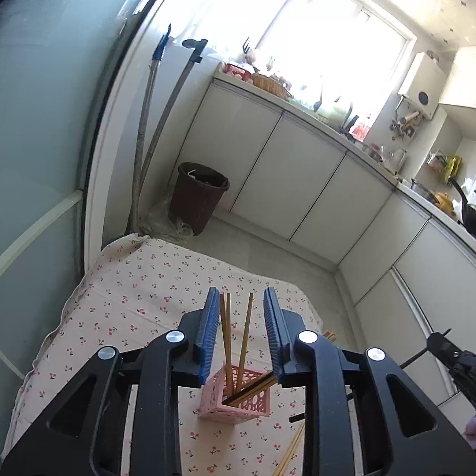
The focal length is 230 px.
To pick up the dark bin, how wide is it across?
Roughly 21.2 cm.

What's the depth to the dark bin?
Roughly 93.8 cm.

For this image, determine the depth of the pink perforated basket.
Roughly 26.4 cm.

